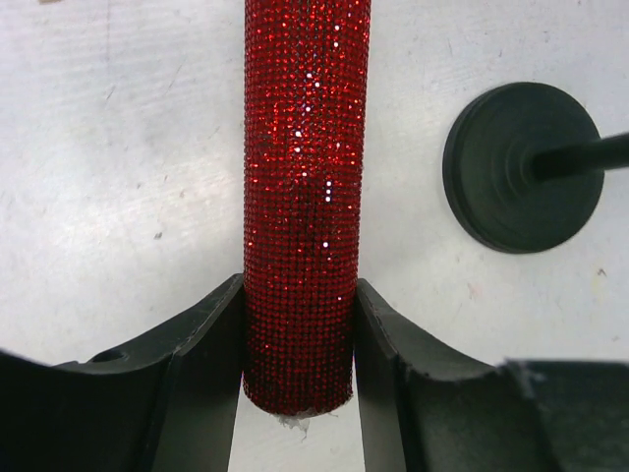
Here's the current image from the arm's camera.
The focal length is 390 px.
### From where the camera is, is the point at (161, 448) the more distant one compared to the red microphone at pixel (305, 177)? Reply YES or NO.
NO

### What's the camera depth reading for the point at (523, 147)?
23.8 centimetres

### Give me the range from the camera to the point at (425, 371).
6.1 centimetres

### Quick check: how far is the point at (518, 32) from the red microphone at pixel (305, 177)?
22.9 centimetres

